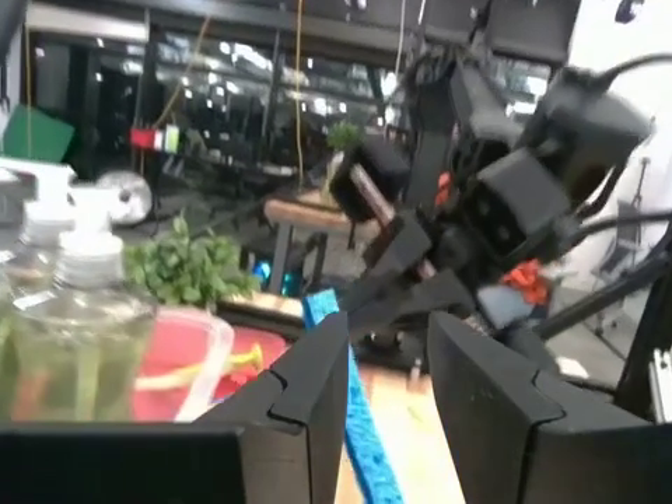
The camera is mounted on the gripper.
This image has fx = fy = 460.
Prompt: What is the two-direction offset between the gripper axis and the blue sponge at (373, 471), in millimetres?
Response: left 2 millimetres and down 72 millimetres

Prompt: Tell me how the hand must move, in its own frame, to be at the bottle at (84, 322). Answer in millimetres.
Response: left 127 millimetres, down 40 millimetres and forward 79 millimetres

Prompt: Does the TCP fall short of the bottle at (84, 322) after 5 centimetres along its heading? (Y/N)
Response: Y

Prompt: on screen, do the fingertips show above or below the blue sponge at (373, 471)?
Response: above

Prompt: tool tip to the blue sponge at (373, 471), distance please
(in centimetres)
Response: approx. 7.7 centimetres

